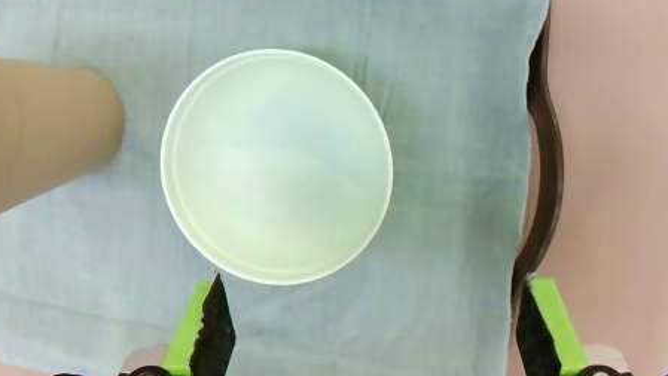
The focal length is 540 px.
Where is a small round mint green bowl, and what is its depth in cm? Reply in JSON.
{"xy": [278, 161], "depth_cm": 29.7}
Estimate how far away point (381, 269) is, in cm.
30.5
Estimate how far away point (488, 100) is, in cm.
28.4
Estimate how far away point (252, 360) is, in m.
0.311
